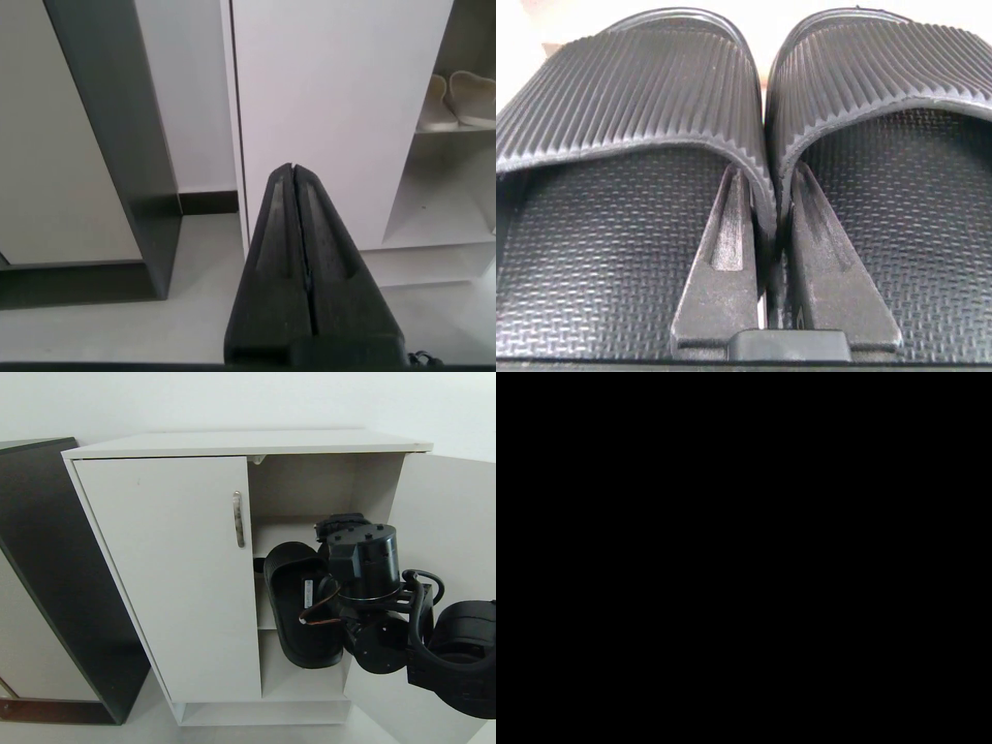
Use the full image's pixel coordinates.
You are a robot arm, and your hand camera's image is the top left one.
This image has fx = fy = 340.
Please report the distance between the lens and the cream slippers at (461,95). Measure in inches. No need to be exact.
21 in from the camera.
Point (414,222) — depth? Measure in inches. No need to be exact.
Estimated at 24 in.
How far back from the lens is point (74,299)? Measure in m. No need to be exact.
Approximately 0.65 m.
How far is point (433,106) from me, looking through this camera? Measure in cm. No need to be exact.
Looks like 51 cm.
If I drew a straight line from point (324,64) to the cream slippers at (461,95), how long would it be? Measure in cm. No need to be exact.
It's about 31 cm.
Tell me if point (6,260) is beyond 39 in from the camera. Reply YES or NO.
NO.
